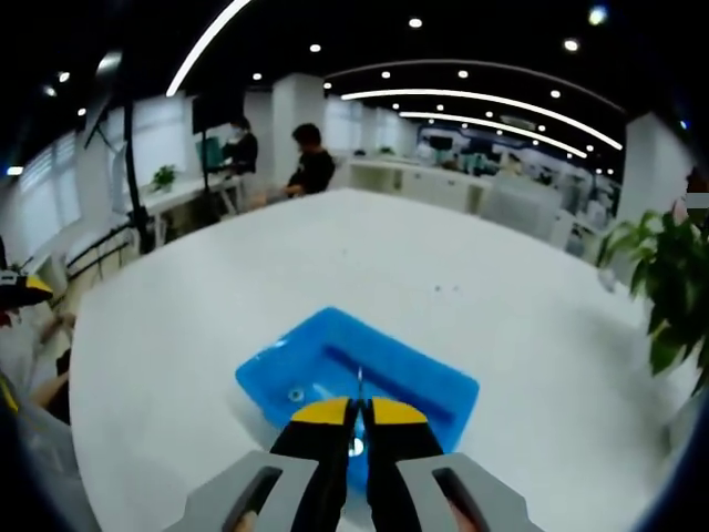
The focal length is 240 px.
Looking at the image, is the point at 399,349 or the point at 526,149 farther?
the point at 526,149

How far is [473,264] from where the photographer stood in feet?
1.492

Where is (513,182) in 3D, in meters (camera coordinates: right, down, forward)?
(0.850, -0.545, 0.992)

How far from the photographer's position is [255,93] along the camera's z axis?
2865mm

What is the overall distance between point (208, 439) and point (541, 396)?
0.358m

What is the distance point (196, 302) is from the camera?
0.320m

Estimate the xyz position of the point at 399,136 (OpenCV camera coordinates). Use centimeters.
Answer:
(99.1, -345.8, 476.4)

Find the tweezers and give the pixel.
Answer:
[360,378]

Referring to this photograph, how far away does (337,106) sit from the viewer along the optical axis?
3.932 metres

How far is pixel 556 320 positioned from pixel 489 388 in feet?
0.748

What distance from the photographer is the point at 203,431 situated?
0.154 m

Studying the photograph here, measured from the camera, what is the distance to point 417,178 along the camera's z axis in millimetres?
2278

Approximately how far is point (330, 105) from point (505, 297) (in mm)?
5113

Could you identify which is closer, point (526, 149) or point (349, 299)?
point (349, 299)

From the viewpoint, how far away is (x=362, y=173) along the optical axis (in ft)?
9.861

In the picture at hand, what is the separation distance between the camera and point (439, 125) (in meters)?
4.240

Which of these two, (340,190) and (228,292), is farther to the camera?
(340,190)

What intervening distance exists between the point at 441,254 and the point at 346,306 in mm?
270
